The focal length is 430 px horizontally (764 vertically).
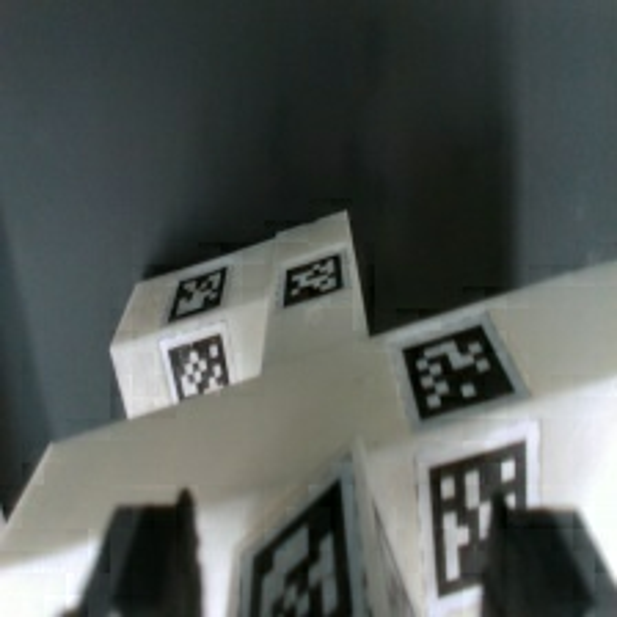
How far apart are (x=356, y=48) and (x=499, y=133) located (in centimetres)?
6.0

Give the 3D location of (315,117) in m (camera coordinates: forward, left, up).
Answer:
(0.169, -0.001, 0.041)

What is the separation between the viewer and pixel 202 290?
159 mm

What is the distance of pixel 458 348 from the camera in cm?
9.7

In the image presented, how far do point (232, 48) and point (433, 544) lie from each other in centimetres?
12.4

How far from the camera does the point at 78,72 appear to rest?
164 mm

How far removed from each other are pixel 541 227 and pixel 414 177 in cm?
5.5

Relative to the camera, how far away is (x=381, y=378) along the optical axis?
9.6 cm

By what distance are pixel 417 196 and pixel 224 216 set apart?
0.08 metres

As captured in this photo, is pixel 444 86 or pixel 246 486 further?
pixel 444 86

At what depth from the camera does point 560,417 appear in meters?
0.08

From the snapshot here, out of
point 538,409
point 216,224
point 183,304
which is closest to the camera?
point 538,409

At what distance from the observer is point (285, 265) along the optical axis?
0.15m

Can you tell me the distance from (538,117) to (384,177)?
6.1cm

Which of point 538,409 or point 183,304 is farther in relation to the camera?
point 183,304

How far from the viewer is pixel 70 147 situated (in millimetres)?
170

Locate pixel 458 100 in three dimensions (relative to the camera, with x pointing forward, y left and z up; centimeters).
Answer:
(16.9, -5.6, 4.4)

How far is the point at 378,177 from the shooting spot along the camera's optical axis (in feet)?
0.57

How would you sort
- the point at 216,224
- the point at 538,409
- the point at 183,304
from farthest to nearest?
the point at 216,224 → the point at 183,304 → the point at 538,409

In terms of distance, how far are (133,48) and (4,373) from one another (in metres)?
0.10

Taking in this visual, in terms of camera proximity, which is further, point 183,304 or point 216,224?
point 216,224

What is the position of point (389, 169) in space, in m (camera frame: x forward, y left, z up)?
(0.174, -0.031, 0.030)

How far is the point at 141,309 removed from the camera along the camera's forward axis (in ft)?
0.53
